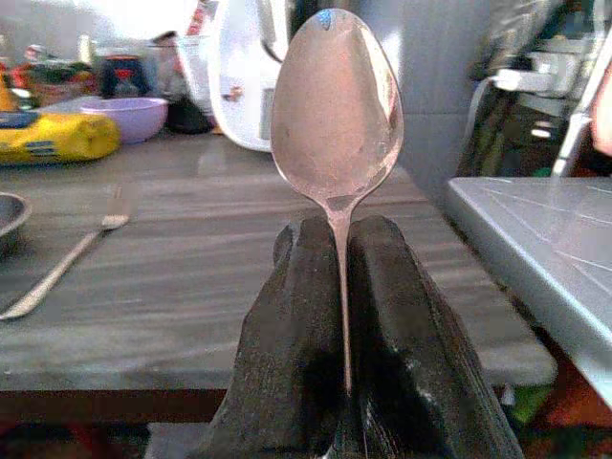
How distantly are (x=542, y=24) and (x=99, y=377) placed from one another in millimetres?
724

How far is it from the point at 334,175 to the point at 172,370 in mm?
158

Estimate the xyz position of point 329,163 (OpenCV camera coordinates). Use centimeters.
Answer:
(0.8, -1.8, 11.6)

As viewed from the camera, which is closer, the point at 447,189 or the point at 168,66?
the point at 447,189

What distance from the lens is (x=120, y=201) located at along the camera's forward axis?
1.391 ft

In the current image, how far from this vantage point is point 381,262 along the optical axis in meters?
0.073

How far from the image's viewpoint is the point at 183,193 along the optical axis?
445 mm

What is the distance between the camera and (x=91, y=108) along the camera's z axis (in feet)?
2.210

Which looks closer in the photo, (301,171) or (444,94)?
(301,171)

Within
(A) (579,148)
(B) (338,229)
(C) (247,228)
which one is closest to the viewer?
(B) (338,229)

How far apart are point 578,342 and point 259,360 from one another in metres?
0.284

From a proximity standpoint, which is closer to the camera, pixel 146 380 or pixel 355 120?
pixel 355 120

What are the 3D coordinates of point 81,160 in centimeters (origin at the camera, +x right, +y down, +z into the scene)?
(-31.5, -9.0, 54.5)

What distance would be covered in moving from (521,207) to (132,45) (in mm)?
751

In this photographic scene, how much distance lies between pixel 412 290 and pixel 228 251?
0.273 m

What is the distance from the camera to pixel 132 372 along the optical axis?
0.693ft

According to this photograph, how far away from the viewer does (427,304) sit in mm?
63

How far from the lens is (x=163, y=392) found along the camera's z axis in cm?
21.3

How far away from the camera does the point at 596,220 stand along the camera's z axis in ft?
1.247

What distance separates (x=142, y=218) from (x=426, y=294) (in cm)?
36.5

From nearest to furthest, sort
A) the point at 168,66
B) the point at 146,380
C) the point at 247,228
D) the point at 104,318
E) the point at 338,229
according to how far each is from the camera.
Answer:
the point at 338,229, the point at 146,380, the point at 104,318, the point at 247,228, the point at 168,66

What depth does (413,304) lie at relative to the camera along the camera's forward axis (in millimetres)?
63

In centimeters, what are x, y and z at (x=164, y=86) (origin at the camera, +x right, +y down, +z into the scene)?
(-27.5, -27.1, 76.2)
